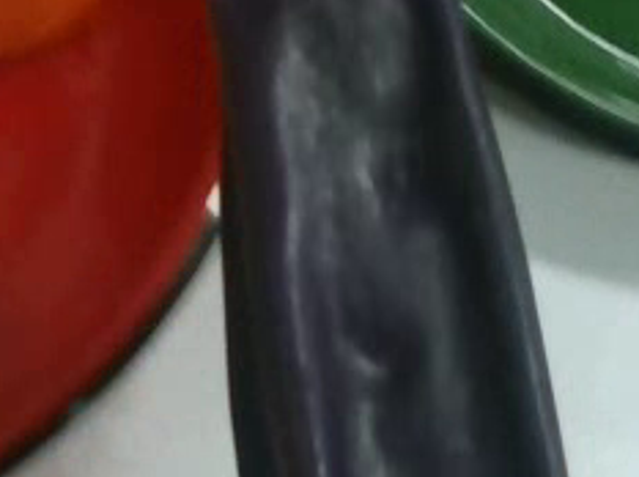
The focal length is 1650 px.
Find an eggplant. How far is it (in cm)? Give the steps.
Pixel: (396, 429)
Edge pixels: (228, 302), (520, 242)
Size in the image = √((520 - 228)² + (302 - 242)²) = 298 px
True size ≈ 3.0 cm
Distance = focal length · true size / size in the image = 1650 · 3.0 / 298 = 16.6 cm
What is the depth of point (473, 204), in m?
0.17
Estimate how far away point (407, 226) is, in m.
0.17
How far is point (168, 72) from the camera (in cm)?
33.7
